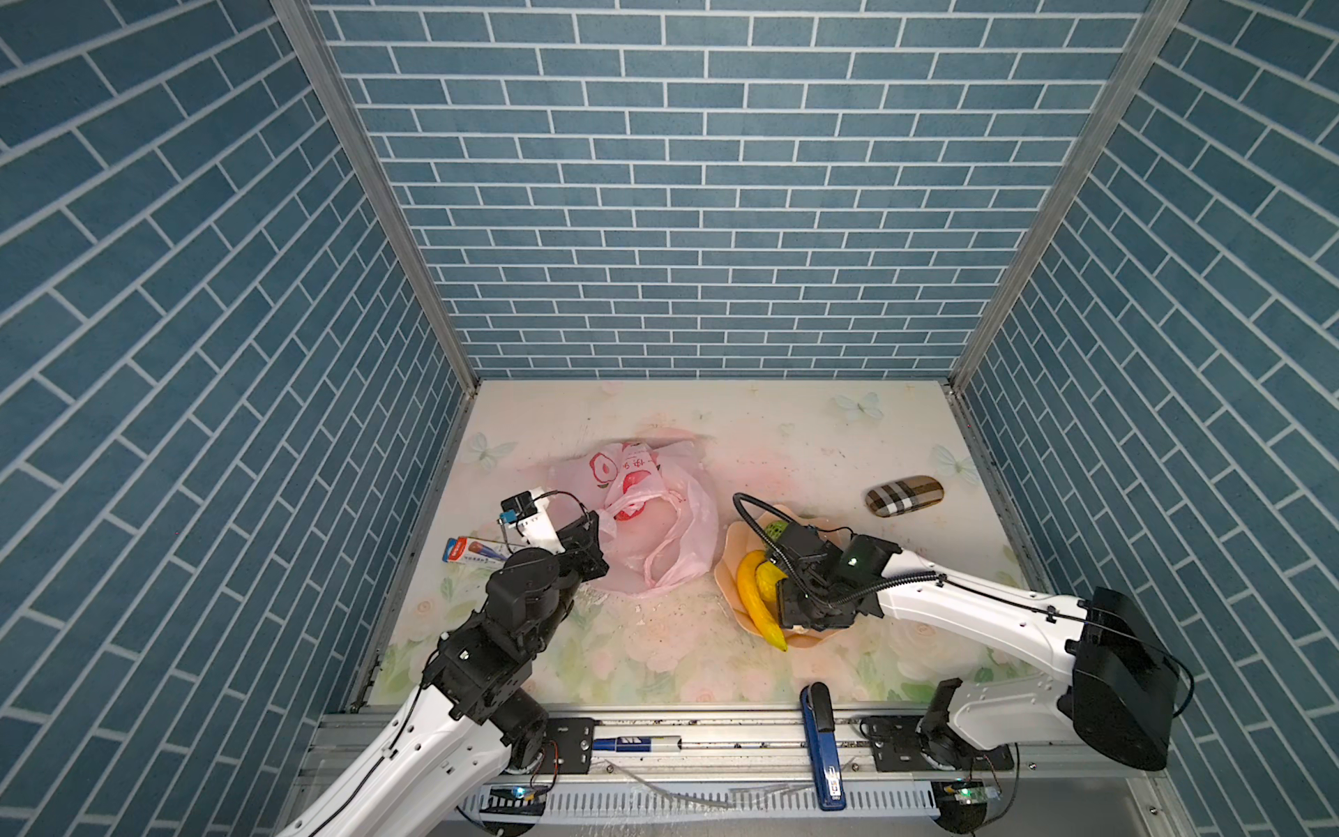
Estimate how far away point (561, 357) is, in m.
1.22
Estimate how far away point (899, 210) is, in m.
0.95
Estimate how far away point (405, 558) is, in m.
0.99
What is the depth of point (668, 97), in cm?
80.0
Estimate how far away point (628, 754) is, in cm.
74.4
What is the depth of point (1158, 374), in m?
0.74
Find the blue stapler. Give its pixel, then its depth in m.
(816, 697), 0.764 m
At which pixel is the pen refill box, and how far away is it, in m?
(455, 548), 0.941 m
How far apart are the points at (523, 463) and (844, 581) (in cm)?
74.2
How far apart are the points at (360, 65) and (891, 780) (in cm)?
130.5
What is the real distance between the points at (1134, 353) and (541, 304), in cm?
105.6
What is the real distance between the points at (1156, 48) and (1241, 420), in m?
0.55
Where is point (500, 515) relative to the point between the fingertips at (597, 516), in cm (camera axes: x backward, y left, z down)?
12.7, 9.2, -2.4
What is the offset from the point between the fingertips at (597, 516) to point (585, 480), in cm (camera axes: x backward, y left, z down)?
-17.6, 5.5, -3.4
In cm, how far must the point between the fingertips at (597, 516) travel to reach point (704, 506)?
20.3
